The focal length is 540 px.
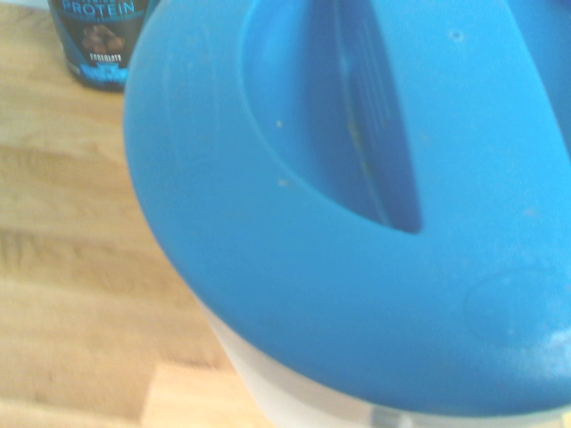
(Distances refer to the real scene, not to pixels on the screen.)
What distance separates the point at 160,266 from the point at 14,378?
0.145 m

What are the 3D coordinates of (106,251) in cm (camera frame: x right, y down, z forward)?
(-16.5, 3.3, 50.1)

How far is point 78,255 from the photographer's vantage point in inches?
19.49

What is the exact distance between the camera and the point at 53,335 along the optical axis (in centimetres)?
44.8

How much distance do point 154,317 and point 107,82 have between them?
0.977 feet

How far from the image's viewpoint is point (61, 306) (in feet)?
1.523

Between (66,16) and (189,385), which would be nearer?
(189,385)

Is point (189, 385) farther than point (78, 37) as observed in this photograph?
No

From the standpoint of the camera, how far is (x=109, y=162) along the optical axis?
22.41 inches

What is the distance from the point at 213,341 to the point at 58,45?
0.444m

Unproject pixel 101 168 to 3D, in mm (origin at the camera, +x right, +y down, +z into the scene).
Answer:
(-190, -48, 563)

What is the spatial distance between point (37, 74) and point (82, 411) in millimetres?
411

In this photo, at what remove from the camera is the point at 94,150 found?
57.8 centimetres

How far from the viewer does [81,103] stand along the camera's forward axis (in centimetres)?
62.0

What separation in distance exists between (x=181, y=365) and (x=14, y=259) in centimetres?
18.1

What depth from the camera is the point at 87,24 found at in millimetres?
566

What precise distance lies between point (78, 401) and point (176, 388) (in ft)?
0.243

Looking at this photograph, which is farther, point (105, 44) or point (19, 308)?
point (105, 44)

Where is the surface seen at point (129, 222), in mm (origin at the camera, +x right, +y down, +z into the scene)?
(-150, 7, 524)

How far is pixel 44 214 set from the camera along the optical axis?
519mm

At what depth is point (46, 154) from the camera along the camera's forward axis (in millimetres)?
566
